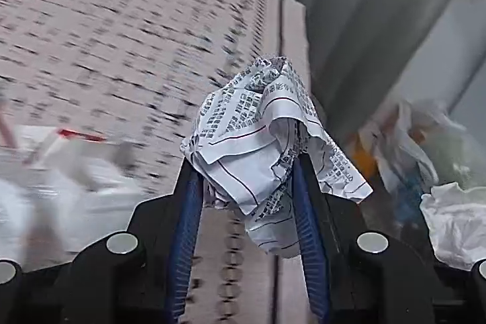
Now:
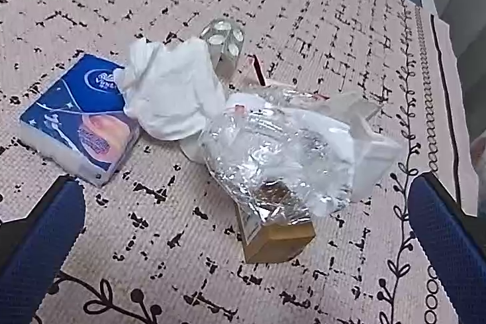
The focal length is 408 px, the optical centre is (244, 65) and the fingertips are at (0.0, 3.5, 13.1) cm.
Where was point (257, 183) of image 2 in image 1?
out of view
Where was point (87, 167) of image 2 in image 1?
out of view
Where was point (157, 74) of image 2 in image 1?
out of view
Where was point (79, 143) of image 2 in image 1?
out of view
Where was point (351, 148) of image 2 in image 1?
[22, 214]
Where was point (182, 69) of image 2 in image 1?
out of view
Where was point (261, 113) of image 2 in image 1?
out of view
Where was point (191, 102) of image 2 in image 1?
out of view
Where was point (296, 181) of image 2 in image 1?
out of view
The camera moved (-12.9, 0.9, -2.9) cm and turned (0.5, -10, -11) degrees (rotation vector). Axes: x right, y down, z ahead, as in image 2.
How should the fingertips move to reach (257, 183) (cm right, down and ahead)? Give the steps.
In image 1: out of view, so can't triangulate
Depth by eye ≈ 16.6 cm
Right of the camera ≈ 0.6 cm
Down from the camera ≈ 5.0 cm
From the fingertips = (right, down, depth) - fingertips = (0.6, 5.0, 16.6) - (0.0, 3.5, 13.1) = (0.6, 1.5, 3.5) cm
Between the fingers? no
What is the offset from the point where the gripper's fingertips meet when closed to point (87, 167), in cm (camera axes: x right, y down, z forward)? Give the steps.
In image 1: out of view, so can't triangulate
Depth by eye ≈ 18.5 cm
Right of the camera ≈ -7.7 cm
Down from the camera ≈ 5.0 cm
From the fingertips = (right, down, depth) - fingertips = (-7.7, 5.0, 18.5) - (0.0, 3.5, 13.1) = (-7.7, 1.5, 5.4) cm
Between the fingers? no
